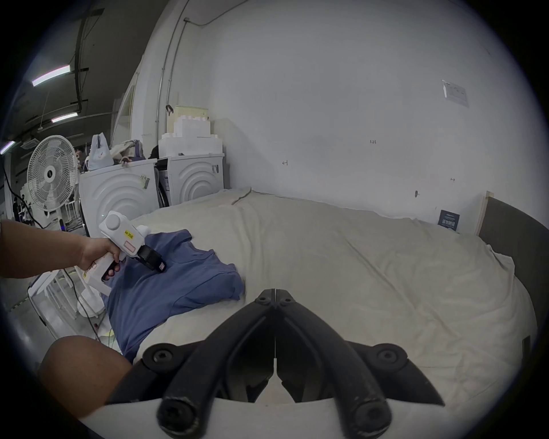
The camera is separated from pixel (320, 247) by 51 cm.
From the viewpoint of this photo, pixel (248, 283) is 36 cm away.
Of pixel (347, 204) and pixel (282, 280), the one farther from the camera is pixel (347, 204).
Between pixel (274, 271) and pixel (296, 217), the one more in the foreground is pixel (274, 271).
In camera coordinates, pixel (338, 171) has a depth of 104 cm.
